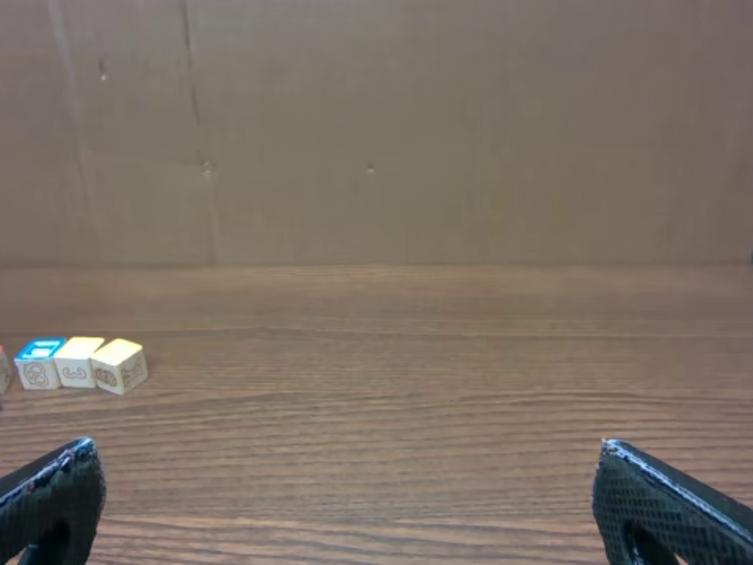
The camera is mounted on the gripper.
**How far from the camera would you say the pale block near x=118, y=363 is?**
39.5 centimeters.

**What's the grasp width for the pale block near x=118, y=363?**
3.9 centimeters.

